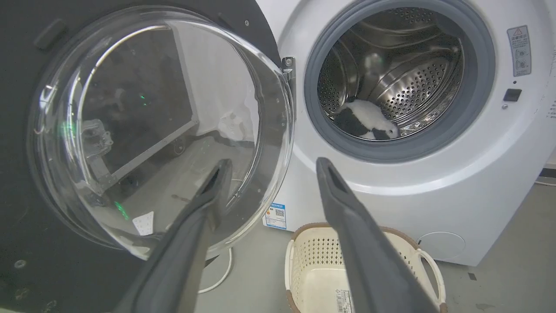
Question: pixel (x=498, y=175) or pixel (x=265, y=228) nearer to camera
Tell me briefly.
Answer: Pixel (x=498, y=175), I think.

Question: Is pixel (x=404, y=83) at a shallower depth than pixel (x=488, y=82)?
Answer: No.

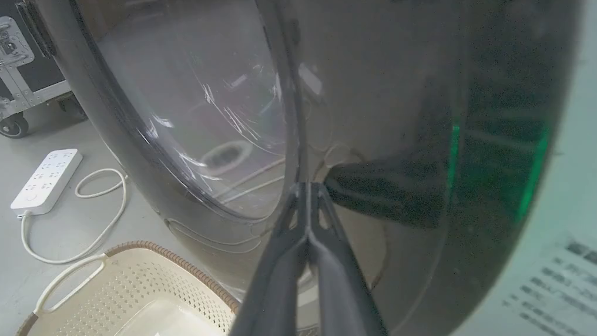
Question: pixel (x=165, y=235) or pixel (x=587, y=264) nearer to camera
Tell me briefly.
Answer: Pixel (x=587, y=264), I think.

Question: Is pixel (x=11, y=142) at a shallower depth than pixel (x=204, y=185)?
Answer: No.

